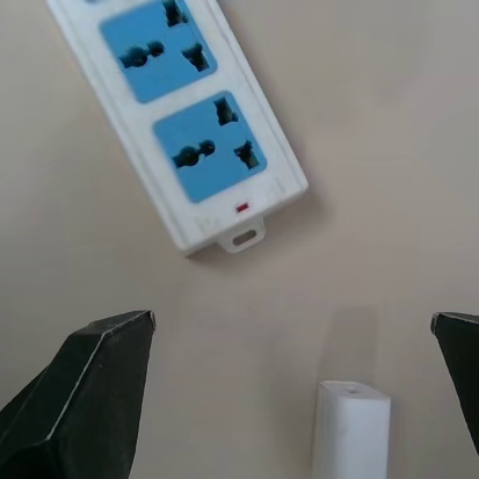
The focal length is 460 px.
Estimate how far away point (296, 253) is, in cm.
21.2
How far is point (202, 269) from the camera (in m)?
0.202
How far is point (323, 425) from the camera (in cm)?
19.8
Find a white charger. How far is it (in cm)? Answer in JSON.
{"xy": [353, 447], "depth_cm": 18.6}
